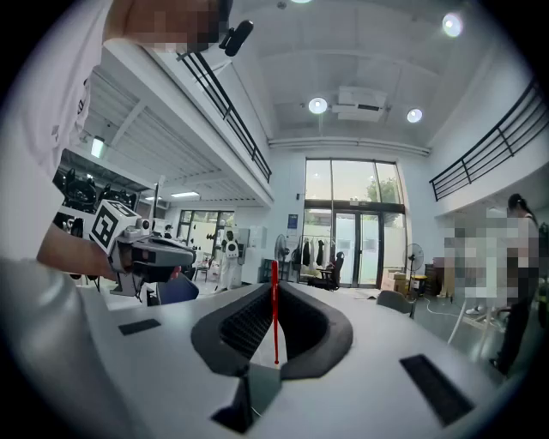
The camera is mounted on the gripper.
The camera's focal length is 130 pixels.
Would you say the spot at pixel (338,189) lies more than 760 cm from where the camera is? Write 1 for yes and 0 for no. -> 0
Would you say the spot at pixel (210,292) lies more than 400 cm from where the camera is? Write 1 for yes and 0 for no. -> 0
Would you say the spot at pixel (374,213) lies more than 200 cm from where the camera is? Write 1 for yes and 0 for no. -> 1
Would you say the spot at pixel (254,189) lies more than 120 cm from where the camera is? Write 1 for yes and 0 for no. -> 1
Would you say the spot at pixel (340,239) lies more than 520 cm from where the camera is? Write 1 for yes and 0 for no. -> 0
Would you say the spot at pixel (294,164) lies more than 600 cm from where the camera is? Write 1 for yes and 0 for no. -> 0
